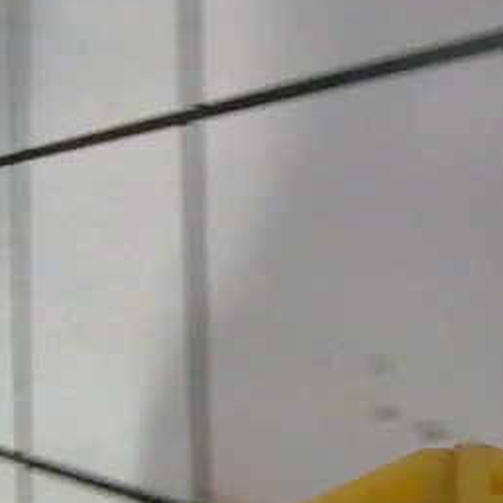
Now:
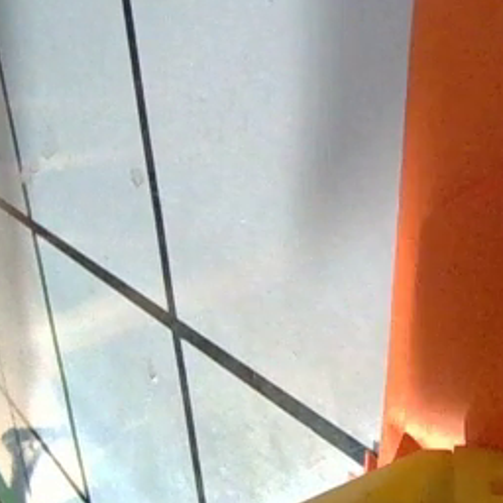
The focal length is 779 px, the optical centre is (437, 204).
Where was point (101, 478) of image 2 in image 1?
out of view
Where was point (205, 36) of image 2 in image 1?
out of view
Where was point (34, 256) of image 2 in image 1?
out of view
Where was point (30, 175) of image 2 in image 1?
out of view
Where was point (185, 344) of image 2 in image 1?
out of view
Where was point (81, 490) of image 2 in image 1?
out of view
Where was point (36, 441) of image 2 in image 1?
out of view
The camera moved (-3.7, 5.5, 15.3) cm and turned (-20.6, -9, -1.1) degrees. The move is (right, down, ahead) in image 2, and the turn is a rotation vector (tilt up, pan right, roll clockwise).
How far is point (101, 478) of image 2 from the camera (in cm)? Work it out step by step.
Same point in image 1: out of view, so can't triangulate
Depth ≈ 23.9 cm
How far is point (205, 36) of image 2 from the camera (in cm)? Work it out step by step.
Same point in image 1: out of view, so can't triangulate
Depth ≈ 12.1 cm
